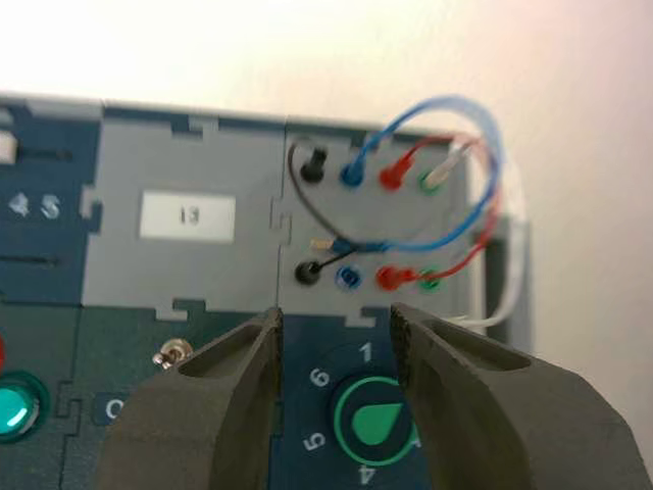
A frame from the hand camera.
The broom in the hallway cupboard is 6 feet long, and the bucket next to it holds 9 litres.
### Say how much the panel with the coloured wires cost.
I can't tell the panel's price from the photo.

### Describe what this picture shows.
Two dark gripper fingers are above a panel of interlocking grey, blue and green tiles with coloured plugs and wires, a green knob, a toggle switch and a lit green button, next to a pale surface.

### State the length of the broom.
6 feet

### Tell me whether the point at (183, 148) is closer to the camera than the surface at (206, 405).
no

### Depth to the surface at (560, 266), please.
about 362 millimeters

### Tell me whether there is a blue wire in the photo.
Yes, a blue wire is in view.

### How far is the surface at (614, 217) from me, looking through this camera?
about 378 millimeters

